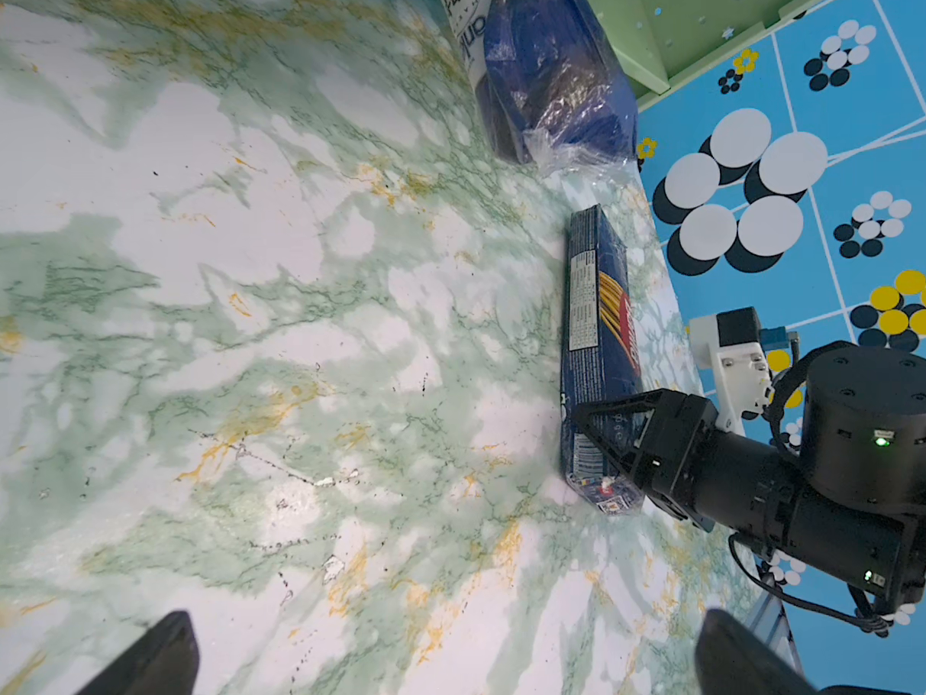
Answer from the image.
[INFO] left or right from the fingertips to the dark blue Barilla package seen at (598, 350): right
[INFO] fingertips → the white label seen at (582, 265): 428 millimeters
[INFO] approach-axis distance from the fingertips to the dark blue Barilla package seen at (598, 350): 315 millimeters
